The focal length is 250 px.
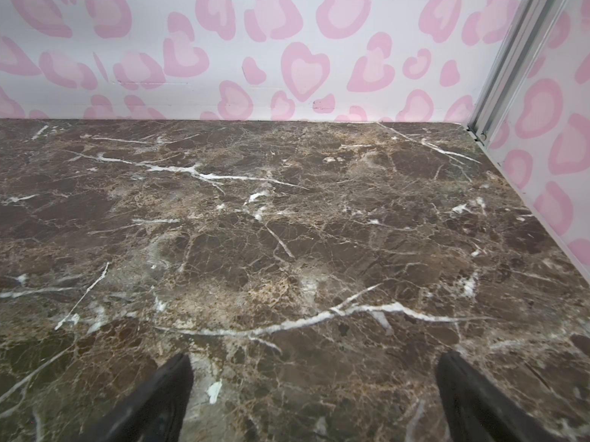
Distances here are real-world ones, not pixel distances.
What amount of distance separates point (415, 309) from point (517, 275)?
10.0cm

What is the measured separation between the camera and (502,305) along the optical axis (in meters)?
0.19

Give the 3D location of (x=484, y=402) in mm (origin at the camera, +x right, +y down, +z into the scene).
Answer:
(52, 46, 65)

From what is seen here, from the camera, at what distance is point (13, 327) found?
0.20 meters

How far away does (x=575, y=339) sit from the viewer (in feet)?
0.55

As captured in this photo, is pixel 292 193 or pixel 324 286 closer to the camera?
pixel 324 286

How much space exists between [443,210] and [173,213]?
0.28 metres

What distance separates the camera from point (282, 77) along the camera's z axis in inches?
15.54

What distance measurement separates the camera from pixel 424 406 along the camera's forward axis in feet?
0.49

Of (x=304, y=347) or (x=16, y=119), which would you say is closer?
(x=304, y=347)

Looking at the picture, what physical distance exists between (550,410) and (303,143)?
0.33 m

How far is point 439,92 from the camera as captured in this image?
1.284ft

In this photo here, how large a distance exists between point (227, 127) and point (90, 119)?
0.21 metres

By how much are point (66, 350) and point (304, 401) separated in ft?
0.54

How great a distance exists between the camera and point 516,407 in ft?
0.20

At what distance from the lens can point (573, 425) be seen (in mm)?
137

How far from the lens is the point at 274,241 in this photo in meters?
0.24

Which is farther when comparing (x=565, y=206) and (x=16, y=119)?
(x=16, y=119)

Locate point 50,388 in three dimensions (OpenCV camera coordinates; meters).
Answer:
(-0.152, 0.098, 0.169)

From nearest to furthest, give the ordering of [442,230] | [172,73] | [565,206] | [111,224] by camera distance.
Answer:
1. [442,230]
2. [111,224]
3. [565,206]
4. [172,73]

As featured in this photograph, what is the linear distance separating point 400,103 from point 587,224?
28.1 cm

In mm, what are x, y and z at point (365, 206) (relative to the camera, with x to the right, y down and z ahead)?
(76, -14, 265)

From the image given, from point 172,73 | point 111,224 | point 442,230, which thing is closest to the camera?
point 442,230
